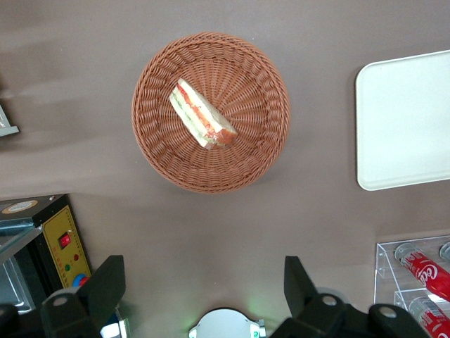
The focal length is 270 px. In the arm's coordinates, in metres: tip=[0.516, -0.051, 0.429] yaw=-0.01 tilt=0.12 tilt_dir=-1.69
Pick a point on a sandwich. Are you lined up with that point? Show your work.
Sandwich: pixel (213, 132)
Going straight down, the gripper lands at: (222, 141)
Error right in the picture ≈ -0.010 m
Error up in the picture ≈ 0.037 m
Picture right, in the arm's axes = (cos(yaw), sin(yaw)) = (cos(-0.01), sin(-0.01)) = (1.000, -0.010)
Picture up, in the arm's axes = (-sin(yaw), cos(yaw)) = (0.010, 1.000)
Move = error right × picture right + error up × picture up = -0.010 × (1.000, -0.010) + 0.037 × (0.010, 1.000) = (-0.010, 0.037) m
New position = tip + move = (0.516, -0.051) + (-0.010, 0.037) = (0.506, -0.014) m
Distance to move = √((-0.010)² + 0.037²) = 0.038 m
Lined up (within 0.02 m)? 0.038 ≥ 0.02, so no
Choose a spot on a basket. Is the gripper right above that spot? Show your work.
Basket: pixel (236, 77)
Going straight down, the gripper lands at: (222, 141)
Error right in the picture ≈ 0.031 m
Error up in the picture ≈ 0.125 m
Picture right, in the arm's axes = (cos(yaw), sin(yaw)) = (cos(-0.01), sin(-0.01)) = (1.000, -0.010)
Picture up, in the arm's axes = (-sin(yaw), cos(yaw)) = (0.010, 1.000)
Move = error right × picture right + error up × picture up = 0.031 × (1.000, -0.010) + 0.125 × (0.010, 1.000) = (0.032, 0.125) m
New position = tip + move = (0.516, -0.051) + (0.032, 0.125) = (0.548, 0.074) m
Distance to move = √(0.032² + 0.125²) = 0.129 m
Lined up (within 0.02 m)? 0.129 ≥ 0.02, so no
